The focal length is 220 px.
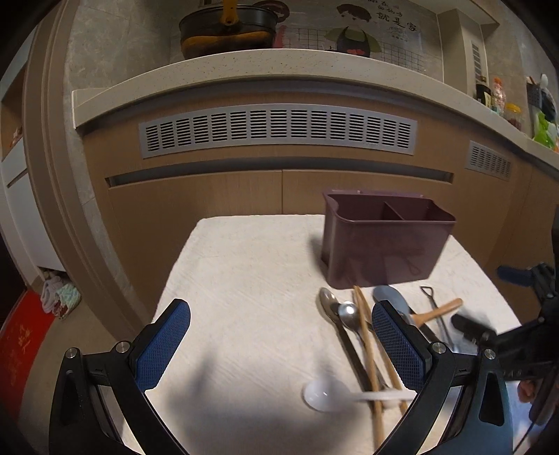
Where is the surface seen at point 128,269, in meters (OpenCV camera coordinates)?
(-0.467, 0.102, 0.539)

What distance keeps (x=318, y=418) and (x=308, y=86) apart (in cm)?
46.5

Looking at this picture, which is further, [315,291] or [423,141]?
[423,141]

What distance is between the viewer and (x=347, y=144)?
0.374 metres

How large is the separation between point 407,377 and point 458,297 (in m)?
0.281

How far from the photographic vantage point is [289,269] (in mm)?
303

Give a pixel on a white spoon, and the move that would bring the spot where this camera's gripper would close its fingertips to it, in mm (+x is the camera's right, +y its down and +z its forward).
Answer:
(324, 395), offset (41, 110, 24)

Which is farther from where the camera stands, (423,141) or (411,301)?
(423,141)

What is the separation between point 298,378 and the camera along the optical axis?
0.171m

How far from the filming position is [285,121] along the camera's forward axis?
0.353 metres

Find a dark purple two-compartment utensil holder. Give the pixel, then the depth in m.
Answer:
(384, 245), 0.232 m

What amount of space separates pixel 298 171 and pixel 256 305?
27.1cm

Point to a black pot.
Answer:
(227,31)

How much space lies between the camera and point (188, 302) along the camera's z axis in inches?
9.66

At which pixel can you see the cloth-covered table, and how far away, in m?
(244,280), 0.285 m

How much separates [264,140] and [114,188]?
1.262 feet

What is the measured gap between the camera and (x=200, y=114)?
0.337m

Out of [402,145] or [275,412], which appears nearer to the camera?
[275,412]

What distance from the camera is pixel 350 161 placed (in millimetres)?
403

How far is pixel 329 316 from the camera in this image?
228mm

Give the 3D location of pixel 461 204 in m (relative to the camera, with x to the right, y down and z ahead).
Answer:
(0.508, -0.089, 0.436)
